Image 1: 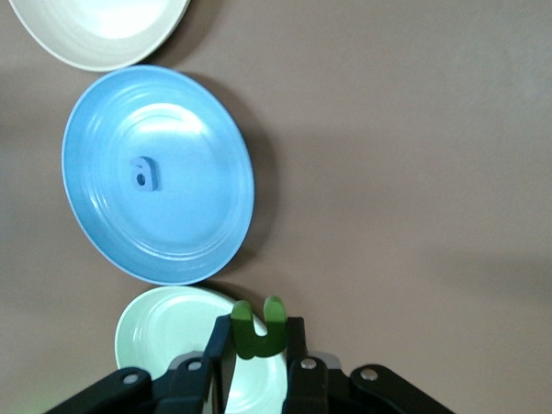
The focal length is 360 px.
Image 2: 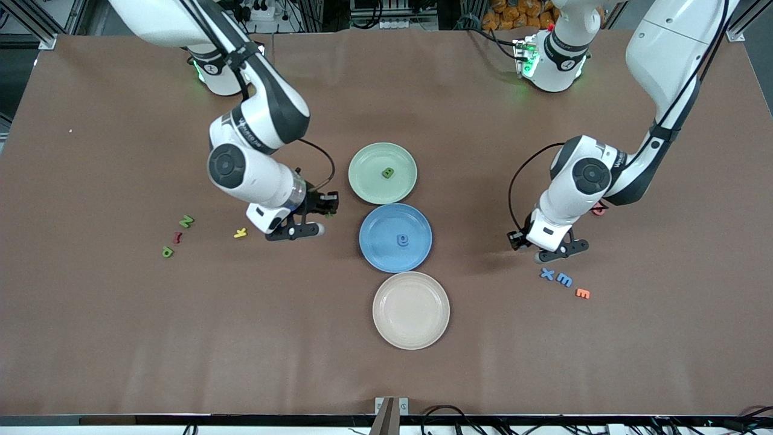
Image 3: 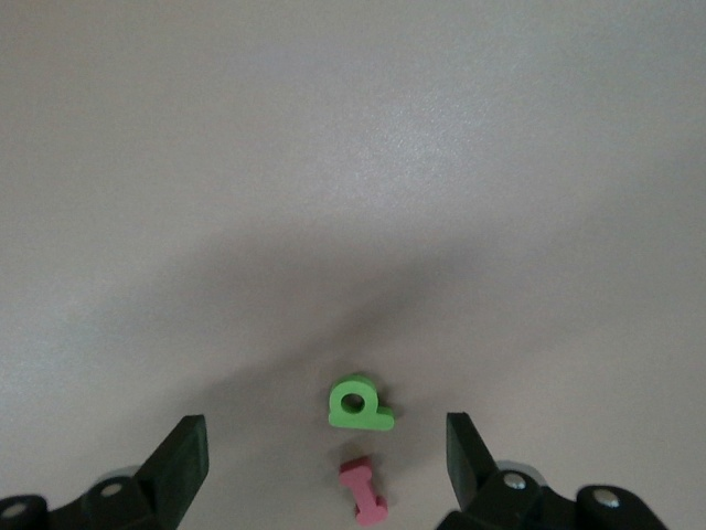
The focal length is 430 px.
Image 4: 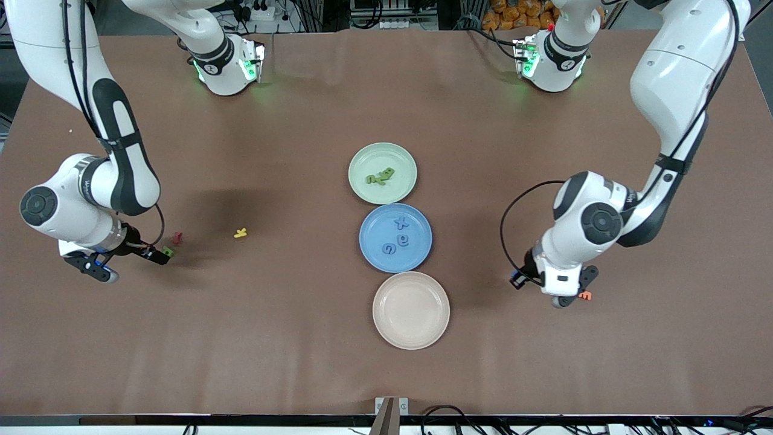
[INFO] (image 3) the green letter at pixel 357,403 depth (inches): 8.4
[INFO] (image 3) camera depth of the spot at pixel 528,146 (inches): 7.8
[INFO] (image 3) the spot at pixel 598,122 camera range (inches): 7.7
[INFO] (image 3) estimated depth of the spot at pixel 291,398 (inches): 8.4
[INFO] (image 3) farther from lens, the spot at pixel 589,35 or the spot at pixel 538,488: spot at pixel 589,35
